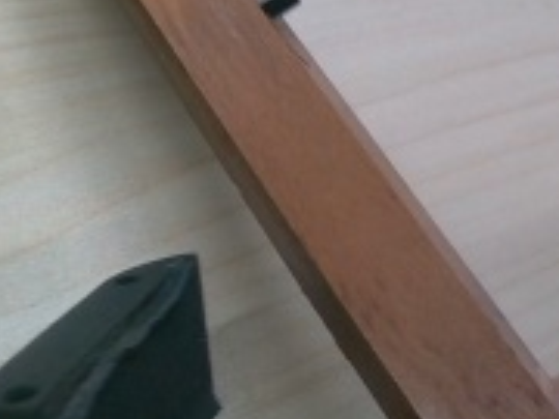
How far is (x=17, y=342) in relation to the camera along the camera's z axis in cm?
11.6

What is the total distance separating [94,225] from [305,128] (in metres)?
0.048

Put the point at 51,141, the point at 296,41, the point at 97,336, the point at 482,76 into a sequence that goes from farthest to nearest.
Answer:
1. the point at 482,76
2. the point at 51,141
3. the point at 296,41
4. the point at 97,336

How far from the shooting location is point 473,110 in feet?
0.537

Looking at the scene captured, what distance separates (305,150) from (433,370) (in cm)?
3.5

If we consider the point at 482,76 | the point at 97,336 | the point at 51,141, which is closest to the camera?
the point at 97,336

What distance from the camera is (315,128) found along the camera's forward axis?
0.327ft

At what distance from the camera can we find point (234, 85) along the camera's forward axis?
3.85 inches

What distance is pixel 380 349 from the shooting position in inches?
3.12

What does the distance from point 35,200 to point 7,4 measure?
0.043 meters

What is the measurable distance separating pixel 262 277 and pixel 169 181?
0.025 m

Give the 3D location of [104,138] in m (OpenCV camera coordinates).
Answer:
(-0.032, -0.013, 0.136)

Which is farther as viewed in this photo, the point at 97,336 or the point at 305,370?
the point at 305,370

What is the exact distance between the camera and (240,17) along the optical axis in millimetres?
111

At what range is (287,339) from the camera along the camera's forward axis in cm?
12.6

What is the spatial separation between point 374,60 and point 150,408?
108 millimetres

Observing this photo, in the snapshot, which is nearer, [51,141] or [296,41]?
[296,41]

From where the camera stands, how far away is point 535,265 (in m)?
0.147

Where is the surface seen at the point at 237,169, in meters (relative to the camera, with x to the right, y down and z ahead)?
(-0.005, -0.005, 0.091)

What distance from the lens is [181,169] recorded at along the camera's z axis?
0.449 feet

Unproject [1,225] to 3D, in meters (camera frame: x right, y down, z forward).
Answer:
(-0.045, 0.003, 0.124)

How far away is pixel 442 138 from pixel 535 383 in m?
0.084

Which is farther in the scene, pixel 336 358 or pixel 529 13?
pixel 529 13
